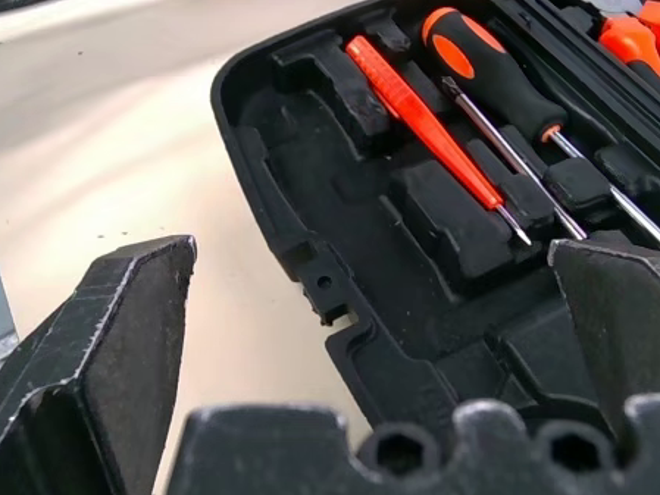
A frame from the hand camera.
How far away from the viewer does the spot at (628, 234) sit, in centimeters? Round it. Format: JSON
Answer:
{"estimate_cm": 20}
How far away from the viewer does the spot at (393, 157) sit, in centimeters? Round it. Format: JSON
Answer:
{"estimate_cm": 23}
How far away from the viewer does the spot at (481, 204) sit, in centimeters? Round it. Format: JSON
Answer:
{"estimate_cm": 20}
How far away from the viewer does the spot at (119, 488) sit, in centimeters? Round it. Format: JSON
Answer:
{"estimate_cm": 7}
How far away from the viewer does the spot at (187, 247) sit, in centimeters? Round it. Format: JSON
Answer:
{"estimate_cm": 10}
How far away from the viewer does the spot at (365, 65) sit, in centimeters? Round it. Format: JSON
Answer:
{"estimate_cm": 24}
